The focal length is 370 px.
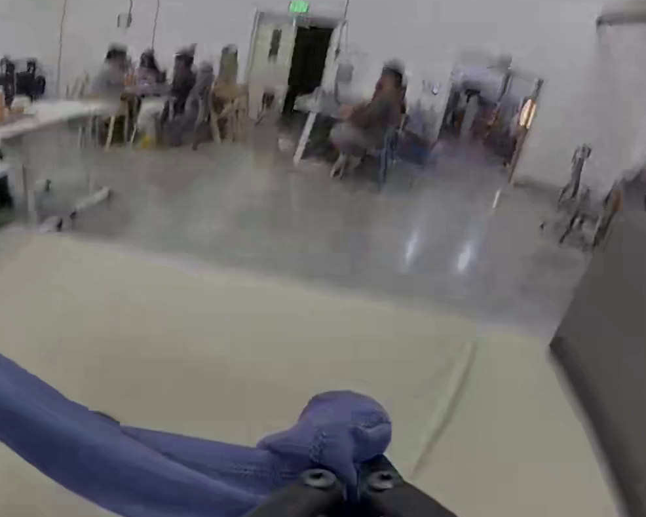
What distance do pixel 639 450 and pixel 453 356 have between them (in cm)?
51.4

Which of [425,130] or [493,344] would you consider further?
[425,130]

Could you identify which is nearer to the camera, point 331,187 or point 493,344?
point 493,344

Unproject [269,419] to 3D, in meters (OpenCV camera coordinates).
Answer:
(-0.102, 0.294, 0.642)

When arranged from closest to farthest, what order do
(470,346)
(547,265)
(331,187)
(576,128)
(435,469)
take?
1. (435,469)
2. (470,346)
3. (547,265)
4. (331,187)
5. (576,128)

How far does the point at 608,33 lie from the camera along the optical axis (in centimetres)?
465.3

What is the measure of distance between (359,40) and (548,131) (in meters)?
3.704

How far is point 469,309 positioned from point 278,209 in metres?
1.686

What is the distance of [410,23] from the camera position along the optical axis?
5.385m

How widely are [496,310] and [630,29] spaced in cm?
690.5

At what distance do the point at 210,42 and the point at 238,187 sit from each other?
433.9 centimetres

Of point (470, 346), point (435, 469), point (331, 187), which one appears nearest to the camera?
point (435, 469)

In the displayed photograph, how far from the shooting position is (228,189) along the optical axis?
3296 mm

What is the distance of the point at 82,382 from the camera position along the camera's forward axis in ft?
2.053

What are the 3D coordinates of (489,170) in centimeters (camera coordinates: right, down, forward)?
(305.8, -170.1, 637.6)

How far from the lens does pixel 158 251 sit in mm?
2144

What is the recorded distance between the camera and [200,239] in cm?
236.6

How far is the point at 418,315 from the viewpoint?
40.59 inches

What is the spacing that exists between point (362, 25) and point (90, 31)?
544.7 centimetres

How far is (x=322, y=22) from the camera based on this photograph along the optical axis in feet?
18.323

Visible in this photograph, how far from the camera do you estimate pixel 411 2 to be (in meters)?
5.228

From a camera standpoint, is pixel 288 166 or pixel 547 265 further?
pixel 288 166

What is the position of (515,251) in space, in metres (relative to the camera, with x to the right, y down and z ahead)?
(1.832, -0.092, 3.246)
